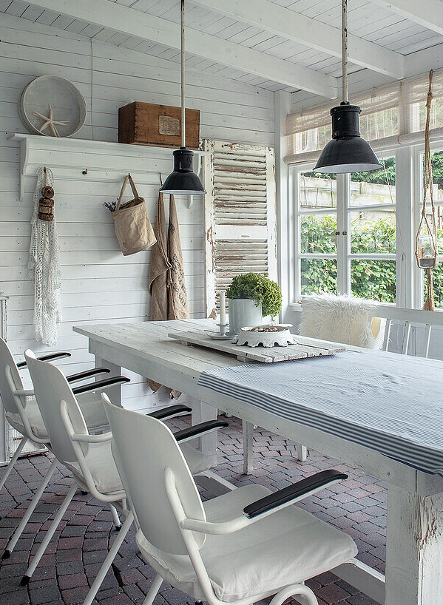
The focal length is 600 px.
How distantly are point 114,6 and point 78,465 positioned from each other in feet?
9.69

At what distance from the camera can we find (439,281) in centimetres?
394

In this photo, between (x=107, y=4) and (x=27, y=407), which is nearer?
(x=27, y=407)

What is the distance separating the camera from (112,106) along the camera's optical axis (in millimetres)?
4452

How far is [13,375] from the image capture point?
265cm

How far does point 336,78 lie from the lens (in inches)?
187

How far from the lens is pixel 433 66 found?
3.89 m

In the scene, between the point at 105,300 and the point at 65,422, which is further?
the point at 105,300

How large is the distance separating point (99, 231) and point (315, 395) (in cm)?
294

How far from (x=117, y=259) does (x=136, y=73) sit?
4.68 ft

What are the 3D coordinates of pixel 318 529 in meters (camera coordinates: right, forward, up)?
(0.28, 1.74, -0.65)

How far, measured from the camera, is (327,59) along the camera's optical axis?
4.42m

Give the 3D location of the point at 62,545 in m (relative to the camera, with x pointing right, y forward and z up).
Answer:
(-0.71, 2.78, -1.09)

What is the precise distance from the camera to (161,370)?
250 cm

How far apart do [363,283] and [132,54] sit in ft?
8.11

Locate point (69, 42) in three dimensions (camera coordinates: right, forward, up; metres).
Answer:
(-1.08, 4.26, 1.85)

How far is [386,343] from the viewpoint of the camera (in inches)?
136

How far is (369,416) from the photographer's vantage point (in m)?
1.66

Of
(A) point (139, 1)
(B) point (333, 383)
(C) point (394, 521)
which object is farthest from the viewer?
(A) point (139, 1)

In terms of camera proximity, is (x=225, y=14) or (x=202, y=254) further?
(x=202, y=254)

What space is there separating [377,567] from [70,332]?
269cm

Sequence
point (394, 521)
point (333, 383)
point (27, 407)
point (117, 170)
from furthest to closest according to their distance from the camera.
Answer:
point (117, 170) > point (27, 407) > point (333, 383) > point (394, 521)

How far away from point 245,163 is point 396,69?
57.1 inches
